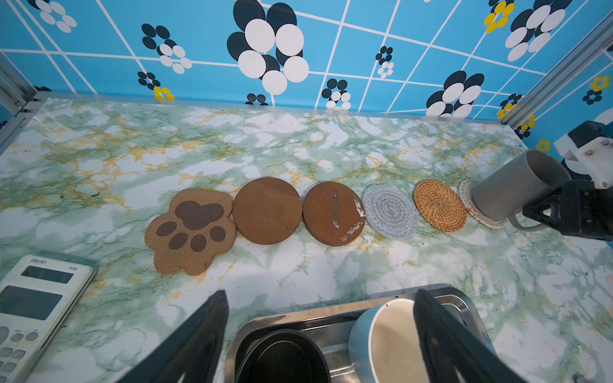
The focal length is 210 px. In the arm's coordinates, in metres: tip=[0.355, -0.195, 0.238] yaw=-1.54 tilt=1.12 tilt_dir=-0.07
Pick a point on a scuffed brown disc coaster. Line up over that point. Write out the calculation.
Scuffed brown disc coaster: at (333, 208)
Spot straight below the gripper: (283, 335)
Gap right in the image ≈ 0.069 m
Gap up in the image ≈ 0.168 m
Image right, in the arm's axes = (cos(yaw), sin(yaw)) = (cos(-1.54), sin(-1.54)) = (0.031, -1.000)
Image up, in the arm's axes = (-sin(yaw), cos(yaw)) = (1.000, 0.031)
Move = gap right · image right + gap up · image up = 0.069 · (0.031, -1.000) + 0.168 · (1.000, 0.031) = (0.170, -0.064) m
Goal = tip + move = (0.355, -0.195) + (0.170, -0.064) = (0.525, -0.259) m
Length of the move = √(0.170² + (-0.064)²) = 0.182 m
Lined up to begin with (within 0.02 m)? 0.182 ≥ 0.02, so no
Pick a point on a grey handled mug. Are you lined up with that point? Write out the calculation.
Grey handled mug: at (533, 174)
Spot straight below the gripper: (283, 335)
Gap right in the image ≈ 0.363 m
Gap up in the image ≈ 0.185 m
Image right, in the arm's axes = (cos(yaw), sin(yaw)) = (cos(-1.54), sin(-1.54)) = (0.031, -1.000)
Image up, in the arm's axes = (-sin(yaw), cos(yaw)) = (1.000, 0.031)
Move = gap right · image right + gap up · image up = 0.363 · (0.031, -1.000) + 0.185 · (1.000, 0.031) = (0.196, -0.357) m
Goal = tip + move = (0.355, -0.195) + (0.196, -0.357) = (0.551, -0.552) m
Length of the move = √(0.196² + (-0.357)²) = 0.407 m
Lined up (within 0.02 m)? 0.407 ≥ 0.02, so no
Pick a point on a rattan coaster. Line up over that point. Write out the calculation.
Rattan coaster: at (439, 204)
Spot straight below the gripper: (283, 335)
Gap right in the image ≈ 0.287 m
Gap up in the image ≈ 0.198 m
Image right, in the arm's axes = (cos(yaw), sin(yaw)) = (cos(-1.54), sin(-1.54)) = (0.031, -1.000)
Image up, in the arm's axes = (-sin(yaw), cos(yaw)) = (1.000, 0.031)
Move = gap right · image right + gap up · image up = 0.287 · (0.031, -1.000) + 0.198 · (1.000, 0.031) = (0.207, -0.281) m
Goal = tip + move = (0.355, -0.195) + (0.207, -0.281) = (0.562, -0.476) m
Length of the move = √(0.207² + (-0.281)²) = 0.349 m
Lined up to begin with (within 0.02 m)? 0.349 ≥ 0.02, so no
